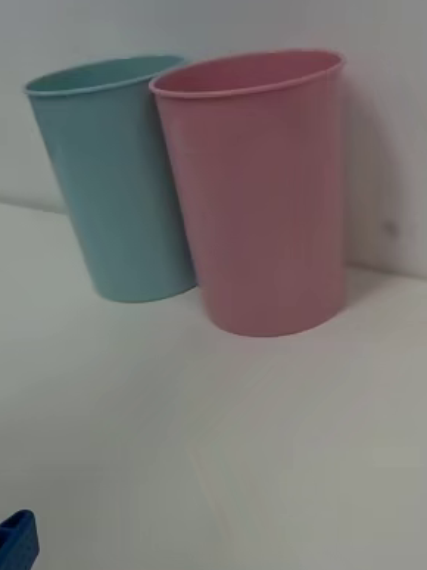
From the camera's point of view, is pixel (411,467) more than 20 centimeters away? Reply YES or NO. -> YES
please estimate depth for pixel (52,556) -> 36.4 centimeters
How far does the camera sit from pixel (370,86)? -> 54.5 centimeters
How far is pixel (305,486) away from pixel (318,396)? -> 9.5 centimeters
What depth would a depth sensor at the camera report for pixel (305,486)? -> 38.1 centimeters
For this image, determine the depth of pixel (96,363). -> 55.5 centimeters
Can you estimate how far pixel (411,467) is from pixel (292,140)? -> 26.2 centimeters
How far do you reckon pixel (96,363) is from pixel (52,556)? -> 21.6 centimeters
